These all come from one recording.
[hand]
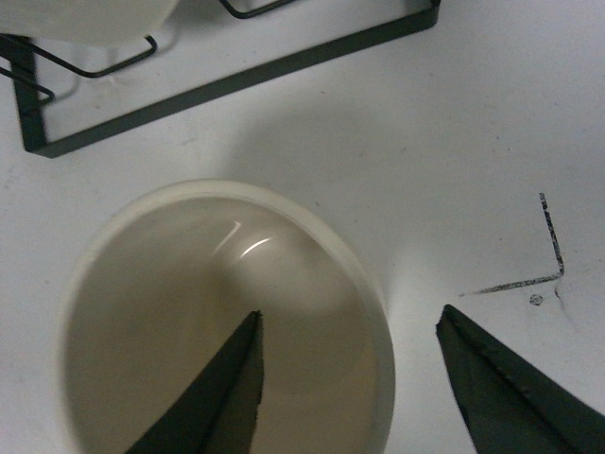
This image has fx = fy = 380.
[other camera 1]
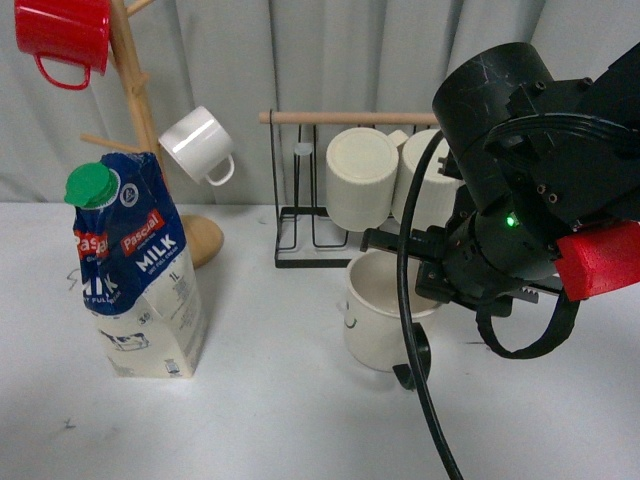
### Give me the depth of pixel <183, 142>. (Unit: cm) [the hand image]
about 20cm

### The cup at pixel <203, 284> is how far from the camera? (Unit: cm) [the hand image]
about 17cm

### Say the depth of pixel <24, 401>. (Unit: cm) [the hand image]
about 21cm

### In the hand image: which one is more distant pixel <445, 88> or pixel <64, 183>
pixel <64, 183>

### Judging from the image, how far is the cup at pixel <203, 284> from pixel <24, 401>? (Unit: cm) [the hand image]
about 15cm

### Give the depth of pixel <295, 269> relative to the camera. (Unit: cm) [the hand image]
about 18cm

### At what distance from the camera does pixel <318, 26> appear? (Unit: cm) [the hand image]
about 18cm

